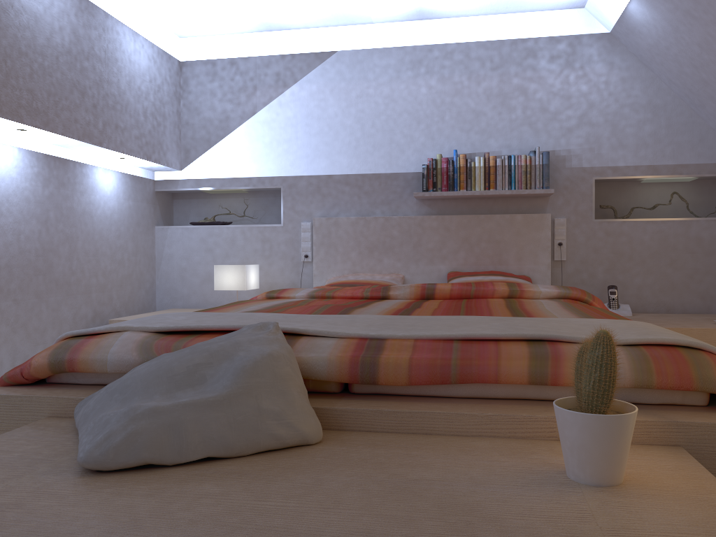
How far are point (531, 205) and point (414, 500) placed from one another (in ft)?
11.6

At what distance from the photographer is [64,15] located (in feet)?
11.1

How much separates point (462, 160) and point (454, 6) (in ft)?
3.39

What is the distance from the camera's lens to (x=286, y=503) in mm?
1012

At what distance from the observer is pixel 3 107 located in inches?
116

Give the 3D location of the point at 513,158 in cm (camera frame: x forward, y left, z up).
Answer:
(409, -103, 73)

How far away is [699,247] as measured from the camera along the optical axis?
4.09m

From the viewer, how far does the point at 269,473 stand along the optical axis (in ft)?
3.80

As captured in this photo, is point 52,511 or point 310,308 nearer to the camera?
point 52,511

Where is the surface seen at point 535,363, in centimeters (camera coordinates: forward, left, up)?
(145, -42, -22)

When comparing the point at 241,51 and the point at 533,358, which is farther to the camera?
the point at 241,51

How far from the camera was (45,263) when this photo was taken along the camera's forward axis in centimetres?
356

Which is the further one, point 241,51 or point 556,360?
point 241,51

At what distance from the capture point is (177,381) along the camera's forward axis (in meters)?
1.35

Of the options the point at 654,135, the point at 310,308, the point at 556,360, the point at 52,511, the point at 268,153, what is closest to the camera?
the point at 52,511

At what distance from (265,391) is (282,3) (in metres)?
3.43

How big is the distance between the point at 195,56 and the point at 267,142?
88 centimetres

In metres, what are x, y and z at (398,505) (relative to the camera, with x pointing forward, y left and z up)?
(1.00, -0.07, -0.38)

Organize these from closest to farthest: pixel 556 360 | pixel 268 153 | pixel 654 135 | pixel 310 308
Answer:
1. pixel 556 360
2. pixel 310 308
3. pixel 654 135
4. pixel 268 153

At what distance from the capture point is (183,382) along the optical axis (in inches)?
53.0

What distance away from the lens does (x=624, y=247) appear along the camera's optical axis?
4173 millimetres

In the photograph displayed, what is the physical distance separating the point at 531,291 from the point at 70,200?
2761 millimetres

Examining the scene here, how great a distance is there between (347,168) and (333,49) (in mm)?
866
